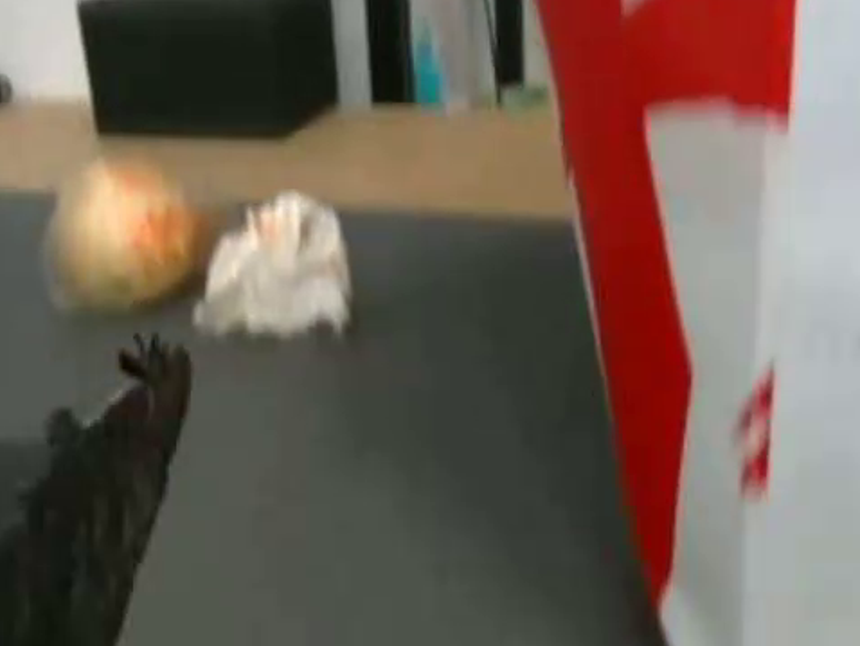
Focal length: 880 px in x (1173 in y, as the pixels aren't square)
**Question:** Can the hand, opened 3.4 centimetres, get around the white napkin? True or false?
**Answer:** False

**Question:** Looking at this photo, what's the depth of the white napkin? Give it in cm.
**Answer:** 48.1

